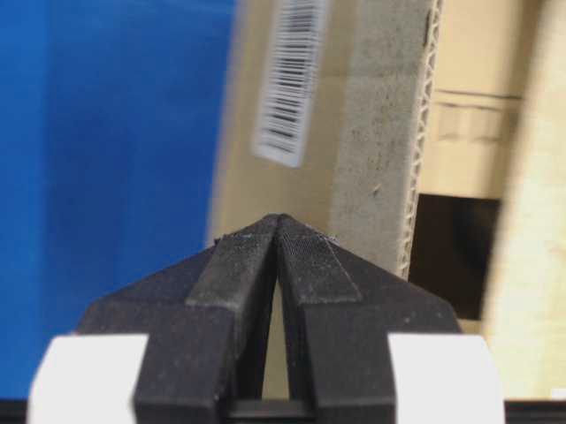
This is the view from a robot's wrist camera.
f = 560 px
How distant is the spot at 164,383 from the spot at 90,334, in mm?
14 millimetres
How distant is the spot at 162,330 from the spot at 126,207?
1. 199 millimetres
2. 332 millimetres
1
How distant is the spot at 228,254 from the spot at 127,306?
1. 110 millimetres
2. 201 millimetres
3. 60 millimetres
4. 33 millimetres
4
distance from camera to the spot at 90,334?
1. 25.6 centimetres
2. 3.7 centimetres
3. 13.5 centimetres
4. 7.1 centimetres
4
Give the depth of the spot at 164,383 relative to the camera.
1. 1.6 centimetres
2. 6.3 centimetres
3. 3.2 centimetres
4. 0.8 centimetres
2
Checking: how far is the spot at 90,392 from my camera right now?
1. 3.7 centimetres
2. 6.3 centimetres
2
